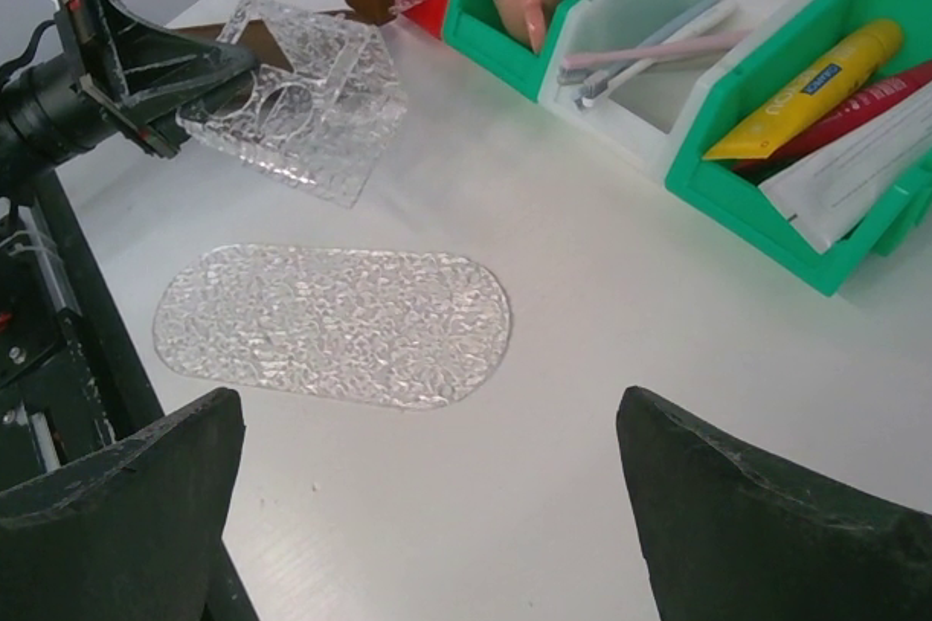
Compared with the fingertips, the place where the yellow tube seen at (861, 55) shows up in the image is higher.
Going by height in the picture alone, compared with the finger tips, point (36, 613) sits lower.
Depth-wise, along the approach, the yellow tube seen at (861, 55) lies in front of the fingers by 29.2 cm.
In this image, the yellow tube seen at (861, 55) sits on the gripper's right.
